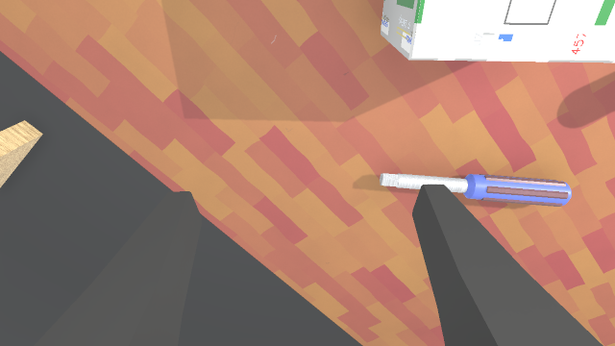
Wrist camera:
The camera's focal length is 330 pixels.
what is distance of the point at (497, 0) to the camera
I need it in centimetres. 10.2 centimetres or so.
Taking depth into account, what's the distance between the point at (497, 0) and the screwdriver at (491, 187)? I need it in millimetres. Roughly 123 millimetres.
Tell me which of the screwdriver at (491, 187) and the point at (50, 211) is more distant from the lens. I'd go with the point at (50, 211).
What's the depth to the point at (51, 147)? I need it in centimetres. Close to 123.3 centimetres.
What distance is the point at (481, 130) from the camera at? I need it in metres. The point at (481, 130) sits about 0.193 metres away.
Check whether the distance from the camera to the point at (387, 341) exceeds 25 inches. nope
